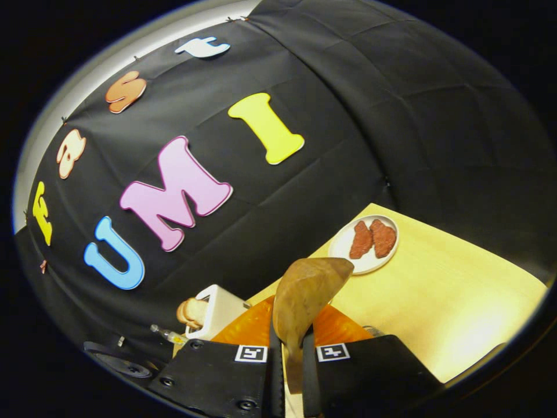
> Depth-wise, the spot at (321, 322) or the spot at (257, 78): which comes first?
the spot at (321, 322)
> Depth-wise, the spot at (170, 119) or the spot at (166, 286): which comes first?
the spot at (170, 119)
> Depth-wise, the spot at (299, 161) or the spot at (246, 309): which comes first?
the spot at (246, 309)
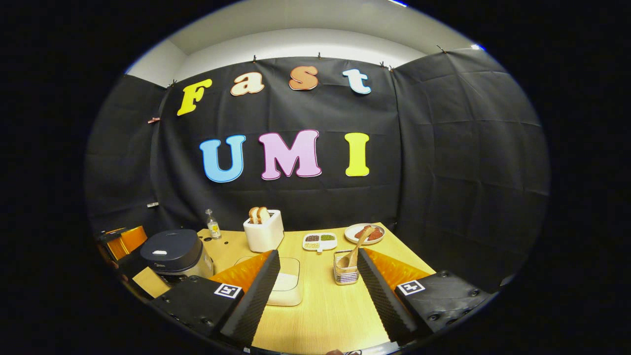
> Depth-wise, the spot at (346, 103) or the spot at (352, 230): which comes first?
the spot at (352, 230)
